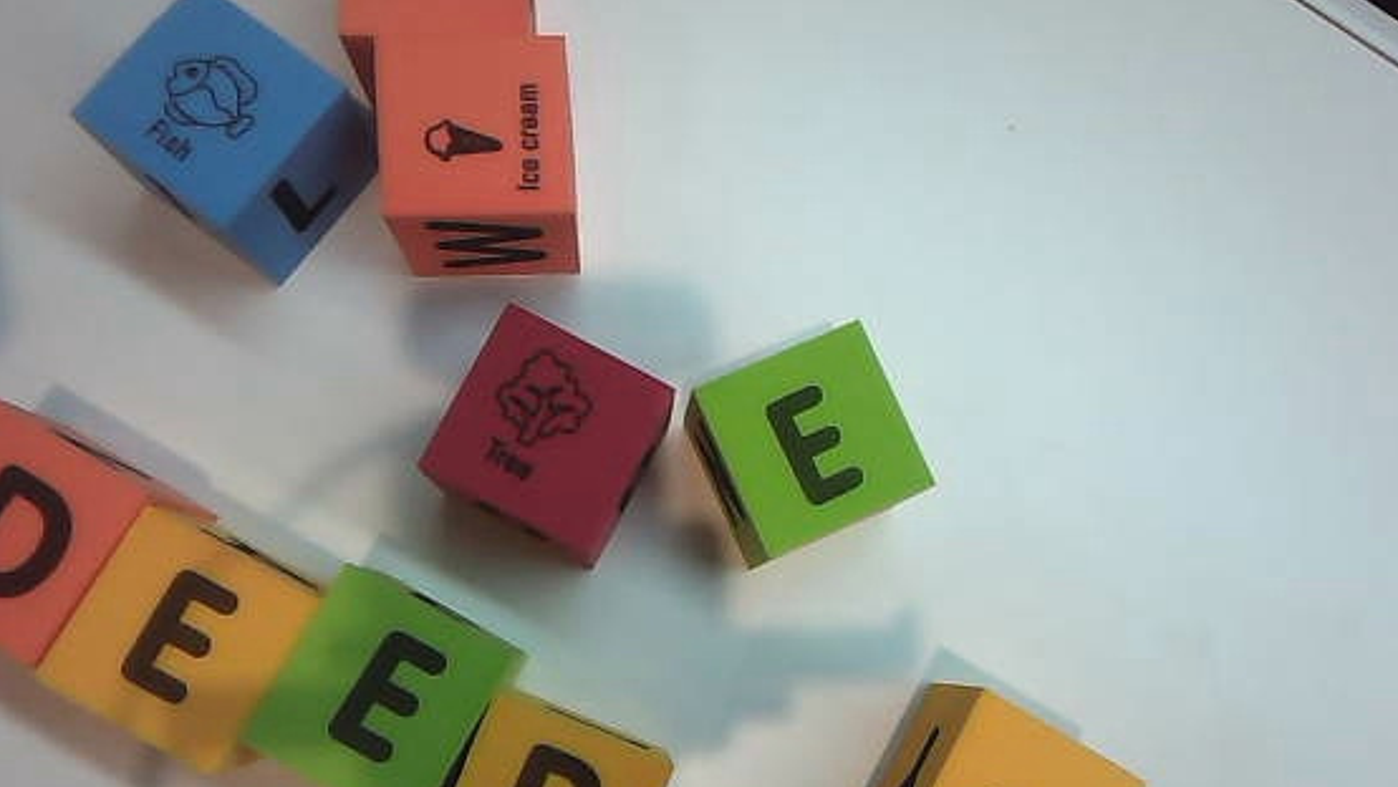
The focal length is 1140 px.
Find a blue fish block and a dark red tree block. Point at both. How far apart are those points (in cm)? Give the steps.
Blue fish block: pixel (225, 119), depth ≈ 30.1 cm
Dark red tree block: pixel (548, 430), depth ≈ 30.1 cm
Difference in the image plane ≈ 11.7 cm
Depth difference = 30.1 - 30.1 = 0.0 cm
Straight-line distance = sqrt(difference in the image plane^2 + depth difference^2) = sqrt(11.7^2 + 0.0^2) = 11.7 cm
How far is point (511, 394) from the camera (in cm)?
30.2
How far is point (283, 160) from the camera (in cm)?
30.3
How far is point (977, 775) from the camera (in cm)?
30.3
